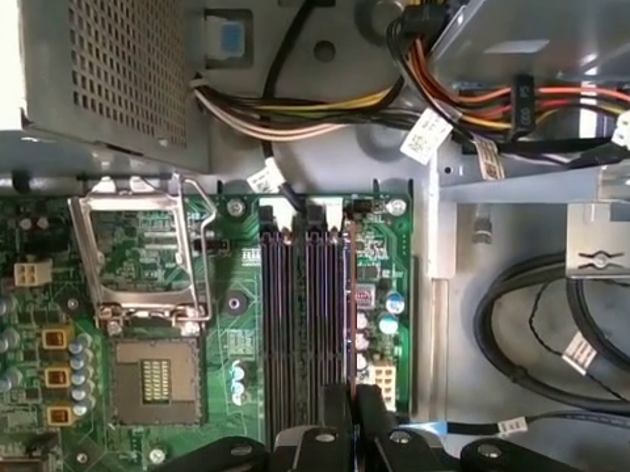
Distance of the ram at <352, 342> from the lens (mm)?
231 millimetres.

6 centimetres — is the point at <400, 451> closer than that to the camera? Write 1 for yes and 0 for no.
0

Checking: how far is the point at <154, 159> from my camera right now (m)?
0.164 metres.

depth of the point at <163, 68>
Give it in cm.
17.4 centimetres.

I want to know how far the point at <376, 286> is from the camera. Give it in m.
0.234 metres.

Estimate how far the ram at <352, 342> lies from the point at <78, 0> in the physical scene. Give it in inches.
6.6 inches.

